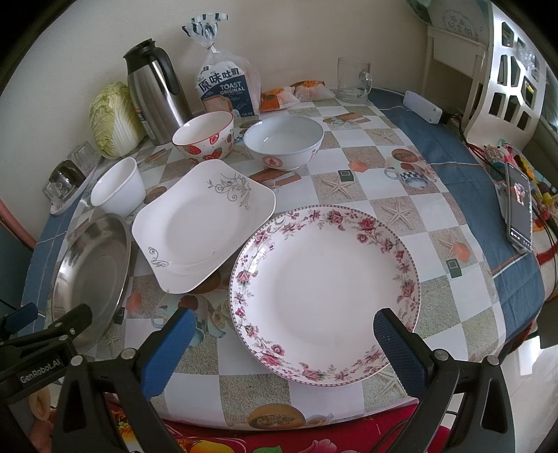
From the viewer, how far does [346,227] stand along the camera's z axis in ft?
0.75

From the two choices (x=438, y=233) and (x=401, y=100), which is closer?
(x=438, y=233)

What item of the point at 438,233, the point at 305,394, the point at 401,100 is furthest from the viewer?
the point at 401,100

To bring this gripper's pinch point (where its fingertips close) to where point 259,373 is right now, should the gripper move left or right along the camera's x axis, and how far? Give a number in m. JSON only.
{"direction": "left", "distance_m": 0.022}

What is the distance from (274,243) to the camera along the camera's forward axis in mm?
229

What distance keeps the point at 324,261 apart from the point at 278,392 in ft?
0.46

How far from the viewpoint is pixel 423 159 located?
29.9 centimetres

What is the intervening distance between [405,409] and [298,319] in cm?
14.9

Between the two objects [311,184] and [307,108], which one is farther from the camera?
[307,108]

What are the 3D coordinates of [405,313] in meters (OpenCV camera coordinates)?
(0.114, 0.064, 0.169)

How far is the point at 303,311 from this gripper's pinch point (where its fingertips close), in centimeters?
7.6

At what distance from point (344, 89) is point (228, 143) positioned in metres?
0.35

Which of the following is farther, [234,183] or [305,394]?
[234,183]

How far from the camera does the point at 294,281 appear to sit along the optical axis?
0.21m

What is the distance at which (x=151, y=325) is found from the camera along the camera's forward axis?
0.20 meters

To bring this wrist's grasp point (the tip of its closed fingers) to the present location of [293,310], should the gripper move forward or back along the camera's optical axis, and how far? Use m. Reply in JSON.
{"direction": "forward", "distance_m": 0.070}

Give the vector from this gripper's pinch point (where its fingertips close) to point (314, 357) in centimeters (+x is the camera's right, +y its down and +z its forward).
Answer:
(2.8, 6.4, 4.3)

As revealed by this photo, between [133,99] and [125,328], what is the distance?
475 millimetres

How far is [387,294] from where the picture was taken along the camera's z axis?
0.631ft

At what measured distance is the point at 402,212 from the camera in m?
0.25

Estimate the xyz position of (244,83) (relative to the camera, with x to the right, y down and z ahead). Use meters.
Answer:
(-0.079, -0.335, 0.344)

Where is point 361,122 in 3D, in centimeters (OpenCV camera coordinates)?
(16.2, -25.4, 36.8)

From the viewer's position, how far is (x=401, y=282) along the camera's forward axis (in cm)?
18.8

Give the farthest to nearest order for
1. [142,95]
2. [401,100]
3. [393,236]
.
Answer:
[401,100] → [142,95] → [393,236]

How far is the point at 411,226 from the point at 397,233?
0.99 inches

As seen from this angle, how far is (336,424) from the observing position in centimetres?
14.3

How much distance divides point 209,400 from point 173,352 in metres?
0.14
